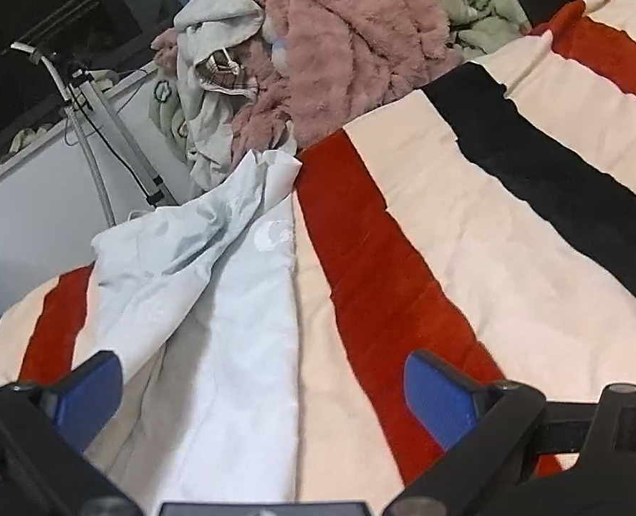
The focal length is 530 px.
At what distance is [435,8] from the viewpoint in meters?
1.167

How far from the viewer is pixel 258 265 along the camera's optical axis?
0.517 meters

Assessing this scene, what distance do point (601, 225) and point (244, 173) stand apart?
0.428 m

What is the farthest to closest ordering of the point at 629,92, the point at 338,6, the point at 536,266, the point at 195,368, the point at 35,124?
the point at 35,124, the point at 338,6, the point at 629,92, the point at 195,368, the point at 536,266

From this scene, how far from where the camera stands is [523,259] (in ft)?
1.277

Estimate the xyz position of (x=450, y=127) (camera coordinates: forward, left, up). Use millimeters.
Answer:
(597, -157, 150)

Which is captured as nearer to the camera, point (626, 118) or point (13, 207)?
point (626, 118)

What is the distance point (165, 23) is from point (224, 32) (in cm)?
63.0

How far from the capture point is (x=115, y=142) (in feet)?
4.656

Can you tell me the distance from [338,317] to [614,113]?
0.355m

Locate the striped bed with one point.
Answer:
(507, 290)

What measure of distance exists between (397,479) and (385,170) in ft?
1.277

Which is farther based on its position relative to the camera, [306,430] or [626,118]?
[626,118]

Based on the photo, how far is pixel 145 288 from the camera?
53.3 cm

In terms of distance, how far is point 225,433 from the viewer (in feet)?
1.115

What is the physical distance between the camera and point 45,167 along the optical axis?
5.549 feet

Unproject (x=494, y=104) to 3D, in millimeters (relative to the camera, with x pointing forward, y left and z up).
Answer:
(592, -213, 179)

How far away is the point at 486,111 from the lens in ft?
1.928
